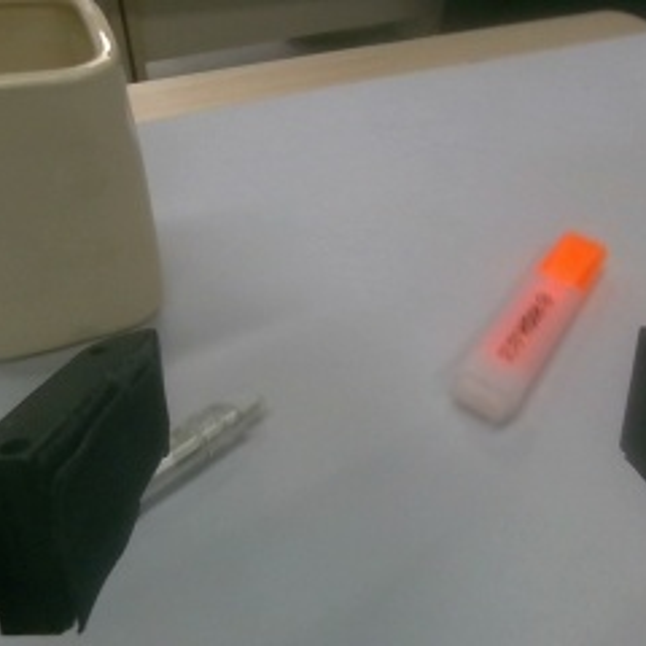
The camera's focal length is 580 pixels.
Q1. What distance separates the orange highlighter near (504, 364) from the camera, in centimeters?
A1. Roughly 22 centimeters.

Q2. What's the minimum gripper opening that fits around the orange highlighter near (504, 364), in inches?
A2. Around 1 inch across.

